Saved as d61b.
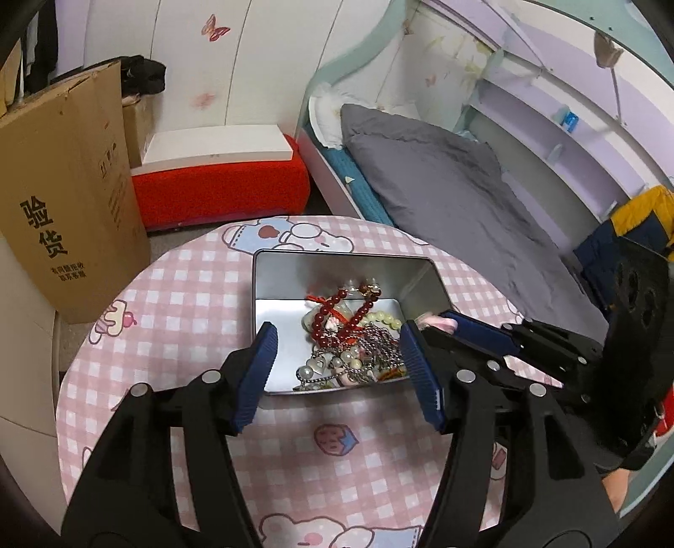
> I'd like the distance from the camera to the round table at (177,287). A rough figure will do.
19 cm
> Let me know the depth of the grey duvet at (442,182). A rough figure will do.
96 cm
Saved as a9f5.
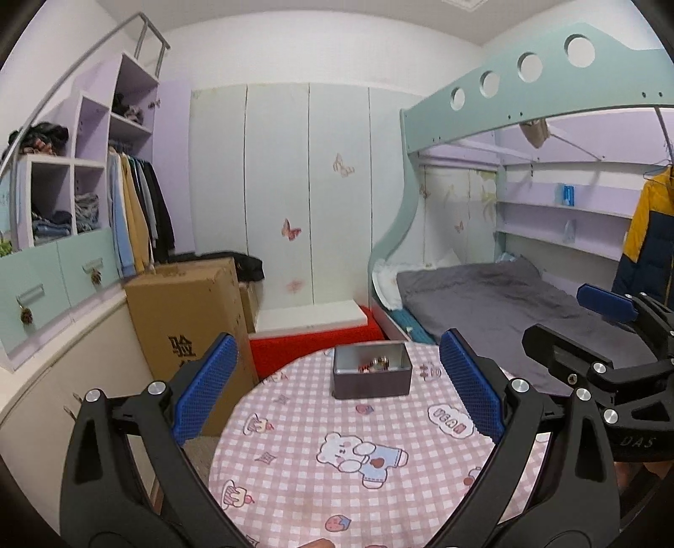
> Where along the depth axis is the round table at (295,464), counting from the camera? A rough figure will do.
29 cm
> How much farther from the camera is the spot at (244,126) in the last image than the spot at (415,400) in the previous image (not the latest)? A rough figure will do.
117 cm
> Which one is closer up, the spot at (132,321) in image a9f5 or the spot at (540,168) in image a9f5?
the spot at (132,321) in image a9f5
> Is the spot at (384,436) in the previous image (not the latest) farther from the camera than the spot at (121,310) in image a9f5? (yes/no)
no
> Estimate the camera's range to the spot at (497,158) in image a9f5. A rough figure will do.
170 cm
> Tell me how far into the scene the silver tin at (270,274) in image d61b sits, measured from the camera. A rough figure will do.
18 cm
